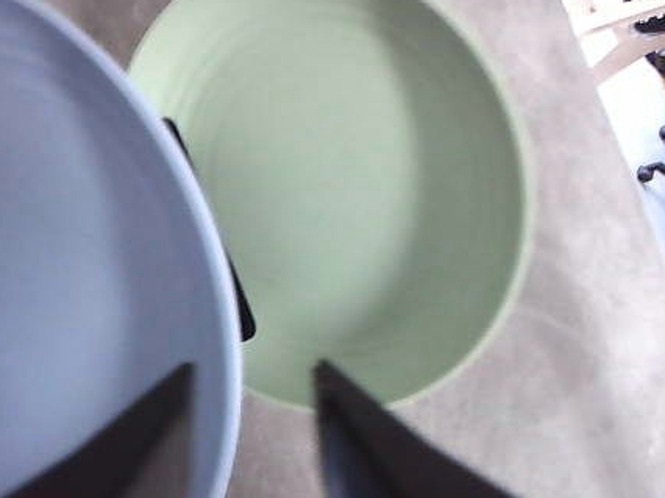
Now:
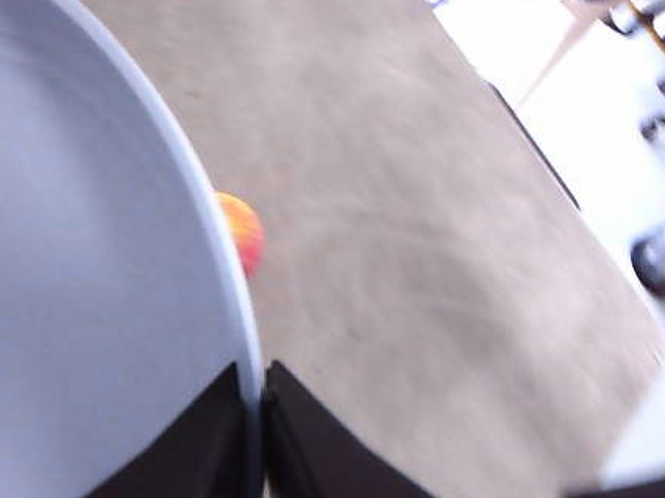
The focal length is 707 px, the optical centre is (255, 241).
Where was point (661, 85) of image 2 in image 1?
[663, 132]
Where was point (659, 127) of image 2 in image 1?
[655, 174]
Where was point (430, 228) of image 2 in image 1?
[540, 237]
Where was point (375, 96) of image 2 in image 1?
[507, 80]
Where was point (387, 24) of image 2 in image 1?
[525, 5]
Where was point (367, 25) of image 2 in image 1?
[507, 2]
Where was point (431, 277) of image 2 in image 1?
[537, 290]
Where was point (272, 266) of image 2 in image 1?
hidden
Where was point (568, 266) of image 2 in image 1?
[651, 304]
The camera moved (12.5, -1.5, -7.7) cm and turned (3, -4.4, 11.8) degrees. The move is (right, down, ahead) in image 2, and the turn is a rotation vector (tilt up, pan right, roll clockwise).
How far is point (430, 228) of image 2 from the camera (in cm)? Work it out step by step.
Same point in image 1: (540, 237)
Lens distortion: small
Without the rotation = (540, 237) rotated by (-3, 4.4, -11.8) degrees = (601, 208)
Parallax in x = 601 − 430 = 171 px
Pixels from centre = 601 − 255 = 346 px
Depth = (focal length × move right − pixels from centre × move ahead) ÷ parallax = (707 × 12.5 − 346 × (-7.7)) ÷ 171 = (8837.5 − (-2664.2)) ÷ 171 = 11501.7 ÷ 171 = 67.3 cm
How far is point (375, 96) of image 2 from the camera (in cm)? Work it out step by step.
Same point in image 1: (507, 80)
Lens distortion: small
Without the rotation = (507, 80) rotated by (-3, 4.4, -11.8) degrees = (530, 60)
Parallax in x = 530 − 375 = 155 px
Pixels from centre = 530 − 255 = 275 px
Depth = (focal length × move right − pixels from centre × move ahead) ÷ parallax = (707 × 12.5 − 275 × (-7.7)) ÷ 155 = (8837.5 − (-2117.5)) ÷ 155 = 10955 ÷ 155 = 70.7 cm
